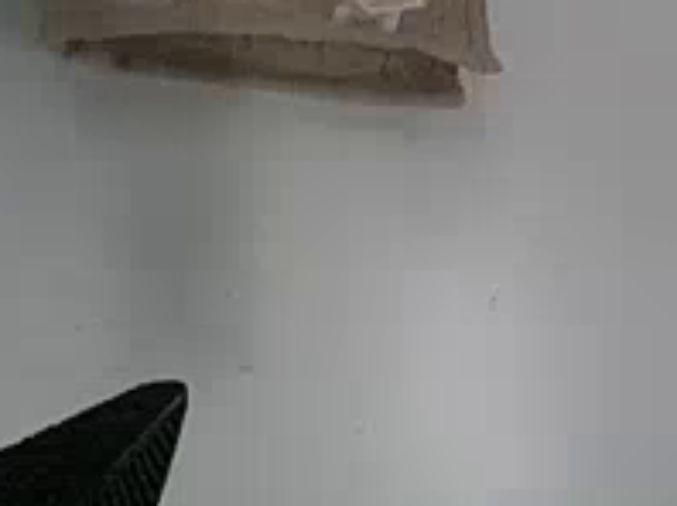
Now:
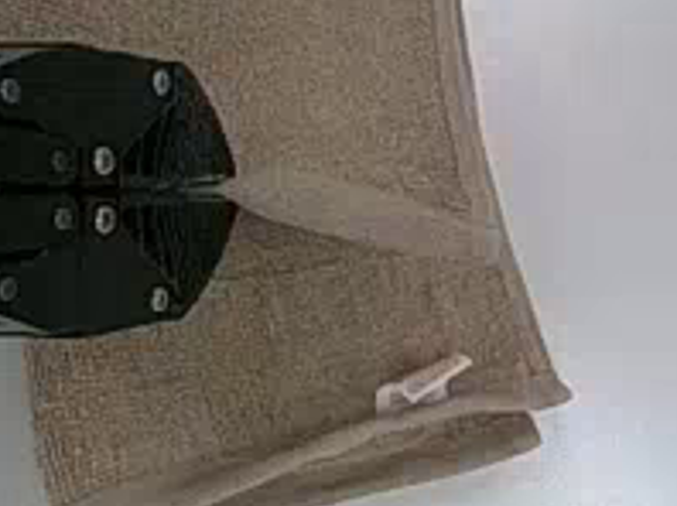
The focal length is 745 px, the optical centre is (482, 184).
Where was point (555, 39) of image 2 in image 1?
out of view
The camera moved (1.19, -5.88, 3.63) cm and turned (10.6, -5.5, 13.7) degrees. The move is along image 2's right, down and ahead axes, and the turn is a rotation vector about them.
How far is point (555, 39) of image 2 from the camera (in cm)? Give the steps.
Same point in image 1: out of view, so can't triangulate
Depth by eye ~ 35.4 cm
